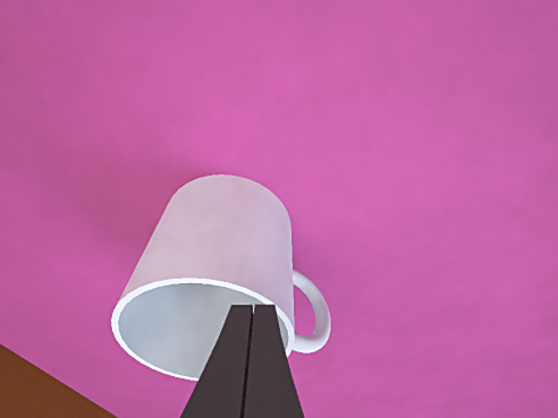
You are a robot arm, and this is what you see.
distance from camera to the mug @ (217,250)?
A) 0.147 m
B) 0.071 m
A
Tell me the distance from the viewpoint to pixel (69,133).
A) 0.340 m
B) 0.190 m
B
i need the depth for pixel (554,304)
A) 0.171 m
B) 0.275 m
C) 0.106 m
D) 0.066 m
B
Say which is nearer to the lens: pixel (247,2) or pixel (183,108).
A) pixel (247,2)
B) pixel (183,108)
A
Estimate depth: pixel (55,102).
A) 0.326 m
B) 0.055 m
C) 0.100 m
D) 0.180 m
D
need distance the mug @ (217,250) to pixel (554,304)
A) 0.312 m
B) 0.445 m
A
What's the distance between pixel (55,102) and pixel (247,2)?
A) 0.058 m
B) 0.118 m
B
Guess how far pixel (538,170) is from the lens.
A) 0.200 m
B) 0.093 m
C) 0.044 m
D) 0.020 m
A
